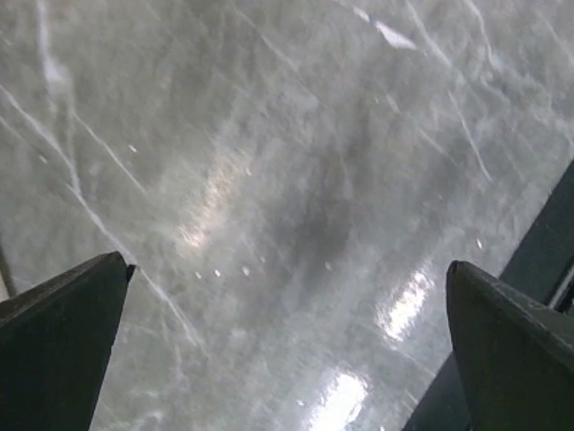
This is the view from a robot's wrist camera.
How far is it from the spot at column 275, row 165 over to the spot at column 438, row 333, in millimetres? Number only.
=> 127
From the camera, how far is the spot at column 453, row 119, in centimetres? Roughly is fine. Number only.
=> 30
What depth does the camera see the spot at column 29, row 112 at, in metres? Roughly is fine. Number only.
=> 0.31
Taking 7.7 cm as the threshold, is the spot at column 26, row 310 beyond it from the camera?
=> yes
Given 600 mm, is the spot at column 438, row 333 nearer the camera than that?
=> yes
